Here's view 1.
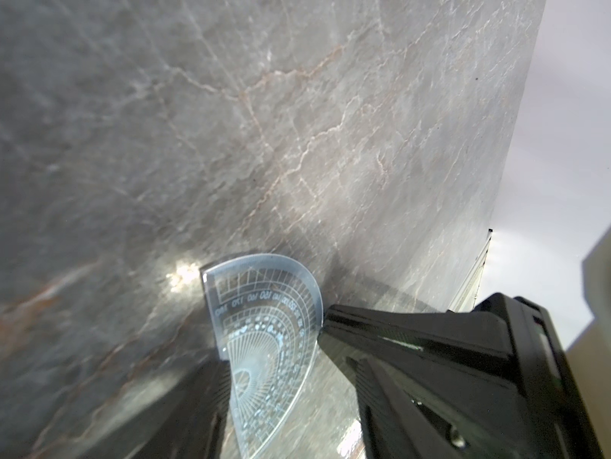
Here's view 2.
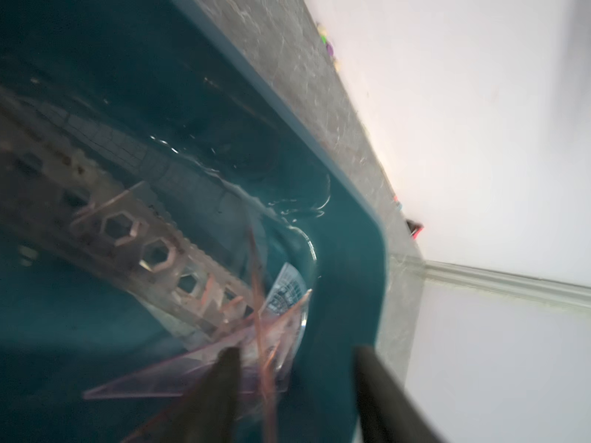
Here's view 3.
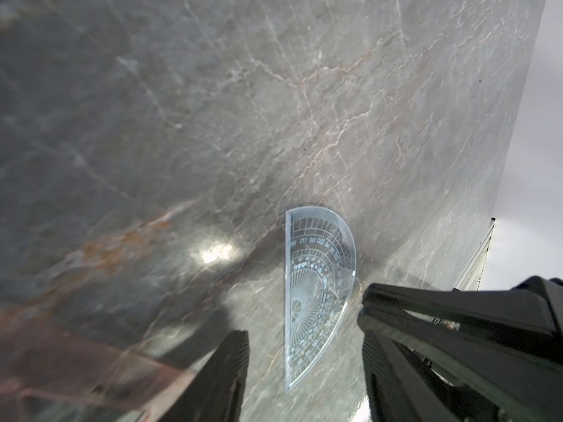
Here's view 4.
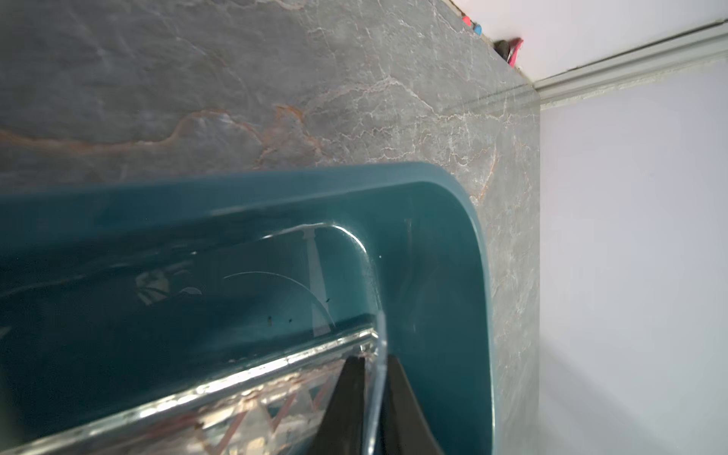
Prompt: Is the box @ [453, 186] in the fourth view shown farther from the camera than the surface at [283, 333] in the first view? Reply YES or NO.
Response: NO

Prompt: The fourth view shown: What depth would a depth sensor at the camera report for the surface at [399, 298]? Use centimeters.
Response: 14.2

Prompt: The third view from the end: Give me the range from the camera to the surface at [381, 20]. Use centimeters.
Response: 21.4

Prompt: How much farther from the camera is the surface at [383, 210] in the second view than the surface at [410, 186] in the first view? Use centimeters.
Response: 16.7

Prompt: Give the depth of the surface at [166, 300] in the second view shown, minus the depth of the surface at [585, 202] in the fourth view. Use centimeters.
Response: -30.8

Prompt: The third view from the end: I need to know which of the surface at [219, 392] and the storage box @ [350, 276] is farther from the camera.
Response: storage box @ [350, 276]

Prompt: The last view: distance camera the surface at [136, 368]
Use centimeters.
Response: 7.7

